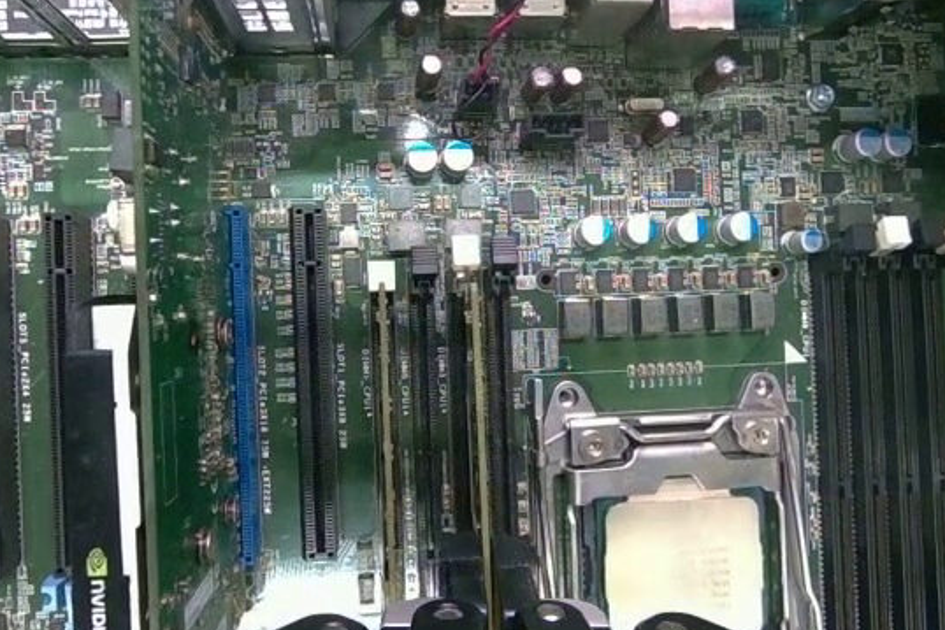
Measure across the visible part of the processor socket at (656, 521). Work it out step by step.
Physical span ≈ 7.2 cm
Edge pixels: (542, 527), (803, 515)
Span in pixels = √((803 − 542)² + (527 − 515)²) = 261 px
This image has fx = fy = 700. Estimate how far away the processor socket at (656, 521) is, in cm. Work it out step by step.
Depth = focal length × physical span ÷ span in pixels = 700 × 7.2 ÷ 261 = 19.3 cm
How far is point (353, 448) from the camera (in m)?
0.185
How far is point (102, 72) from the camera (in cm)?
18.1
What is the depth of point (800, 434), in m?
0.196
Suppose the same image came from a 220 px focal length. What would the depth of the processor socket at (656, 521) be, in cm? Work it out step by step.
Depth = focal length × physical span ÷ span in pixels = 220 × 7.2 ÷ 261 = 6.1 cm
